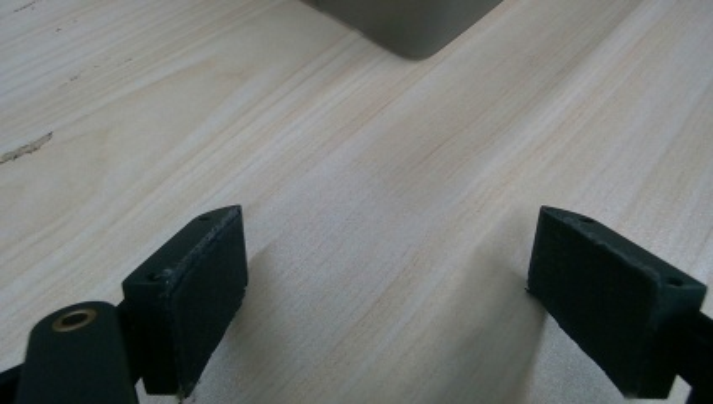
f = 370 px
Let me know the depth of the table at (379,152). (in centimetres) 12.3
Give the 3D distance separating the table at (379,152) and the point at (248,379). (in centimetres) 7.8
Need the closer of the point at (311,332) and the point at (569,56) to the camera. point at (311,332)
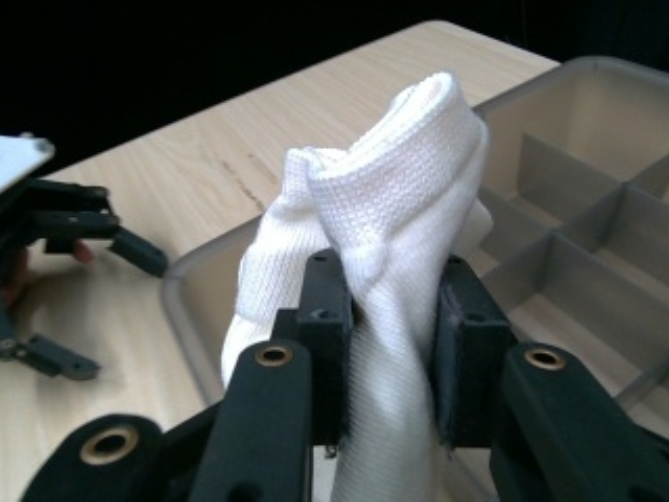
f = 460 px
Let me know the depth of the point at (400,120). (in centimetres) 8.5
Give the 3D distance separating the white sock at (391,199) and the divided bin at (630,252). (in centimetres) 24.6
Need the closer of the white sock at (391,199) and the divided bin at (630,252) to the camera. white sock
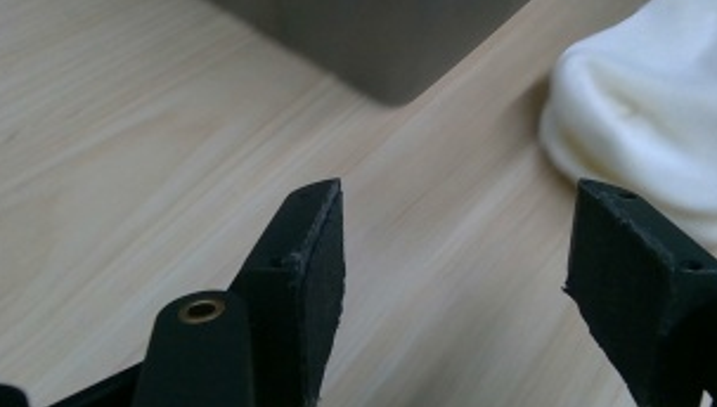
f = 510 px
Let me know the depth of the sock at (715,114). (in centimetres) 14.7
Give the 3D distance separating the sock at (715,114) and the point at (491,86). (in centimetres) 7.9
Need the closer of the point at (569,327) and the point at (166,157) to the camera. point at (569,327)
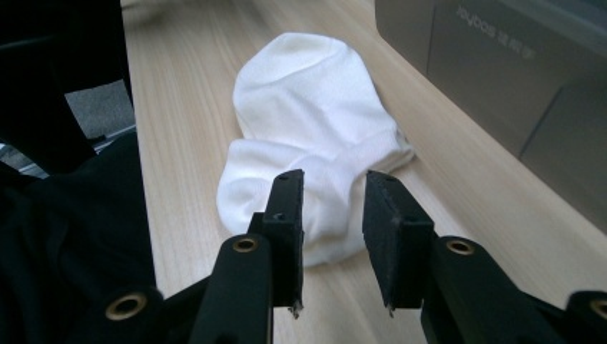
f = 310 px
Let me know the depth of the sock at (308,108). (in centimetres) 16.4
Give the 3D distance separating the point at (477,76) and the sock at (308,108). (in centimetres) 8.6
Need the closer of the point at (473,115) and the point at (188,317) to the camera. point at (188,317)
